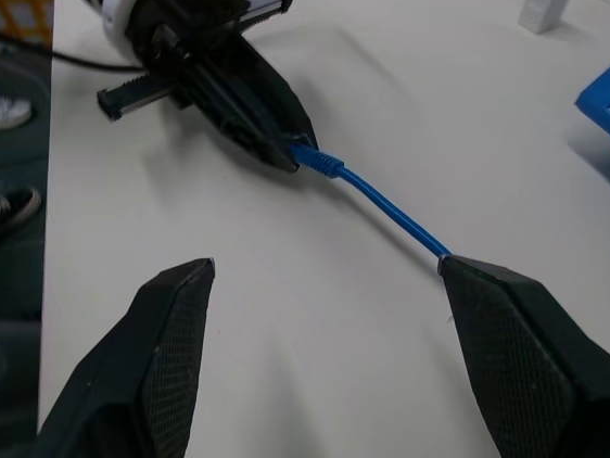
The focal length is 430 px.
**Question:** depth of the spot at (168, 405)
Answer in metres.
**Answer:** Close to 0.07 m.

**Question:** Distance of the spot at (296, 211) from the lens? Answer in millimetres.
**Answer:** Approximately 225 mm.

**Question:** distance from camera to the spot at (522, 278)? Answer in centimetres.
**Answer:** About 8 cm from the camera.

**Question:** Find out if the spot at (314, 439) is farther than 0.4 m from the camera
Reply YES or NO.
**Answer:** NO

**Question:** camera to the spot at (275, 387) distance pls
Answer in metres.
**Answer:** I'd estimate 0.17 m.

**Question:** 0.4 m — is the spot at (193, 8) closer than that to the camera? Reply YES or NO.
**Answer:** YES

